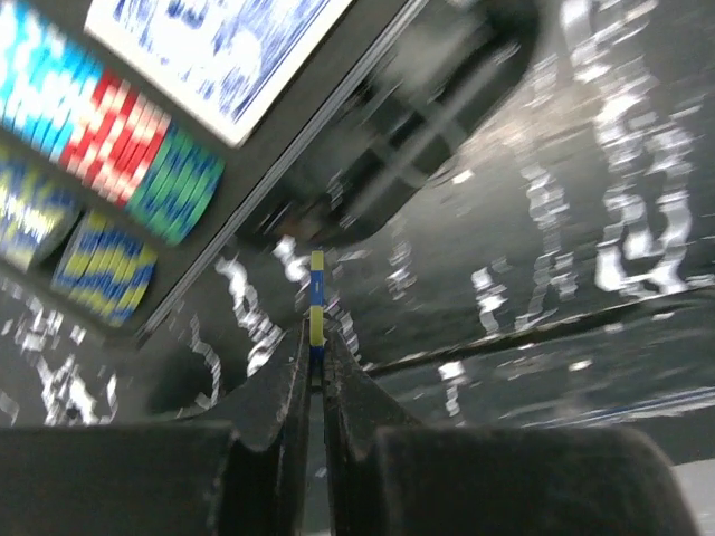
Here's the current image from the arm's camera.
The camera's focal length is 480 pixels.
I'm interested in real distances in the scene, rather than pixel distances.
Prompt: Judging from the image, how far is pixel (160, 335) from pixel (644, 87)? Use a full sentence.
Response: As the crow flies, pixel (160, 335) to pixel (644, 87) is 281 mm.

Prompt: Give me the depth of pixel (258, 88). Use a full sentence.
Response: Along the camera's viewing axis, pixel (258, 88) is 168 mm out.

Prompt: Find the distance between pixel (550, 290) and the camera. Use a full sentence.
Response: In camera coordinates, pixel (550, 290) has a depth of 270 mm.

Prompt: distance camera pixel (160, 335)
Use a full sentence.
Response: Measured from the camera, pixel (160, 335) is 280 mm away.

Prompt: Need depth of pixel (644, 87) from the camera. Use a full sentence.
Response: The z-distance from the camera to pixel (644, 87) is 226 mm.

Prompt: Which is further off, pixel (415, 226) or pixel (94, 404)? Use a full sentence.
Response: Ranking pixel (415, 226) and pixel (94, 404) by depth, the farther comes out as pixel (94, 404).

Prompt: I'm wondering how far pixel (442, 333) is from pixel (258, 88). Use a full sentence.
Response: The actual distance between pixel (258, 88) and pixel (442, 333) is close to 173 mm.

